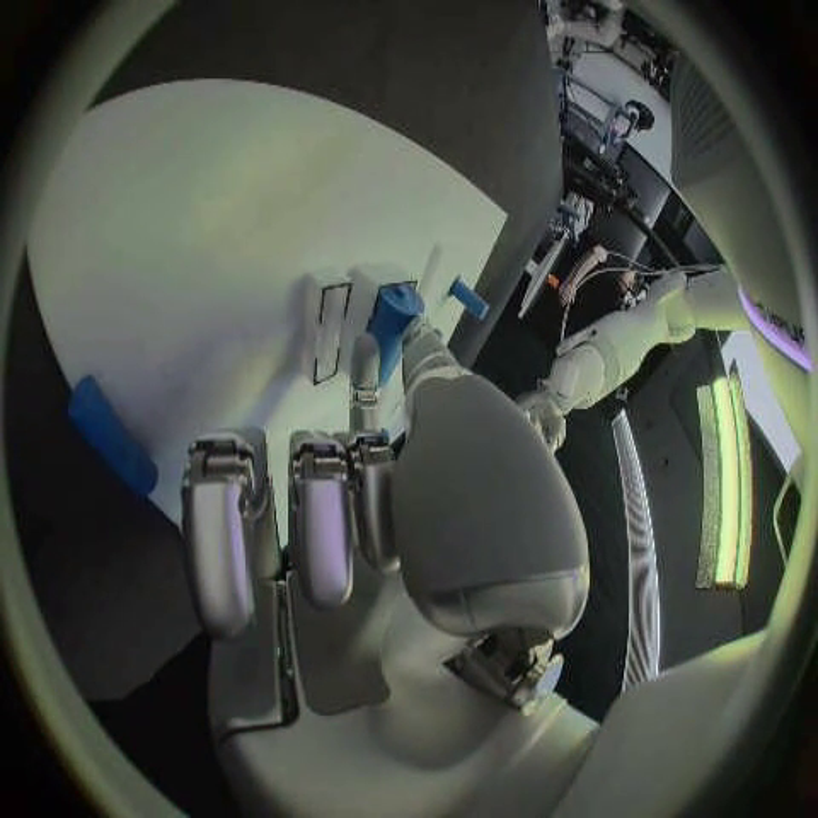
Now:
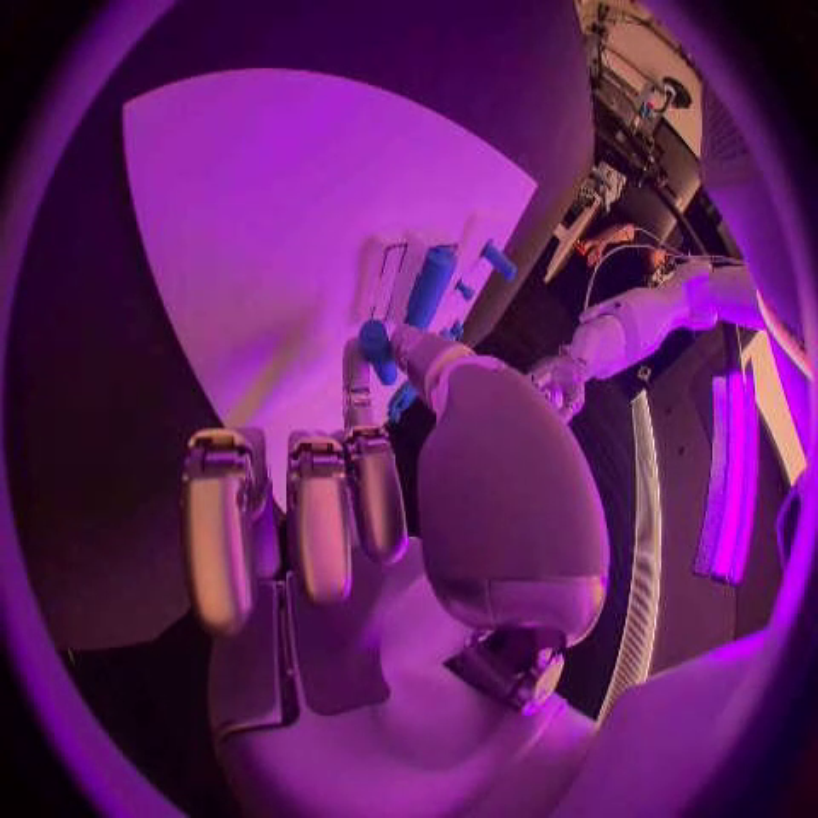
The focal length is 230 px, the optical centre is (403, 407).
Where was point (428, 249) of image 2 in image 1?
[380, 288]
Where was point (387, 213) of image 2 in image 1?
[326, 246]
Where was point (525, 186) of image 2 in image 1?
[495, 217]
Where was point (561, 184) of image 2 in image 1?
[532, 216]
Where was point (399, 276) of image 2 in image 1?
[346, 322]
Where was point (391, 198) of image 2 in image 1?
[329, 226]
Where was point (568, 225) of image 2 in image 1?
[539, 260]
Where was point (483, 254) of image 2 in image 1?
[451, 292]
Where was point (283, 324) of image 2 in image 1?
[204, 386]
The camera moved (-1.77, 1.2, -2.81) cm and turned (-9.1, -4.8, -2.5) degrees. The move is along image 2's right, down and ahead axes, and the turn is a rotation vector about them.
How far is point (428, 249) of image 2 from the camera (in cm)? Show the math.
Match in image 1: (380, 288)
Lens distortion: too large to triangulate
Depth ≈ 14.0 cm
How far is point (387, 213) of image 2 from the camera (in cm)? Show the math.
Match in image 1: (326, 246)
Lens distortion: too large to triangulate
Depth ≈ 12.0 cm
